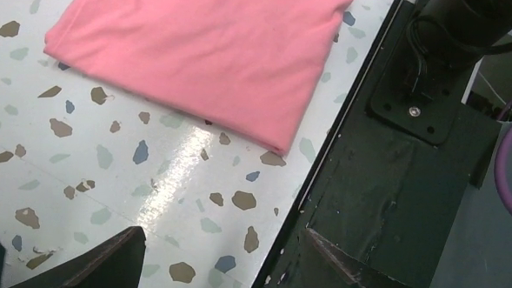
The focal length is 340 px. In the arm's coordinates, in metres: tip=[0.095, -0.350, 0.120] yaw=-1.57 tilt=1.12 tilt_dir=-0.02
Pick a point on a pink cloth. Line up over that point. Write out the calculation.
Pink cloth: pixel (227, 47)
Spot straight below the gripper: (218, 253)
Offset right in the image ≈ 0.004 m
Offset up in the image ≈ 0.168 m
Image right, in the arm's axes = (cos(yaw), sin(yaw)) = (cos(-1.57), sin(-1.57)) = (0.001, -1.000)
Image up, in the arm's axes = (-sin(yaw), cos(yaw)) = (1.000, 0.001)
Move = offset right × image right + offset up × image up = 0.004 × (0.001, -1.000) + 0.168 × (1.000, 0.001) = (0.168, -0.004) m
Goal = tip + move = (0.095, -0.350) + (0.168, -0.004) = (0.263, -0.354) m
Distance to move = √(0.168² + (-0.004)²) = 0.168 m
Already lined up (within 0.02 m)? 0.168 ≥ 0.02, so no
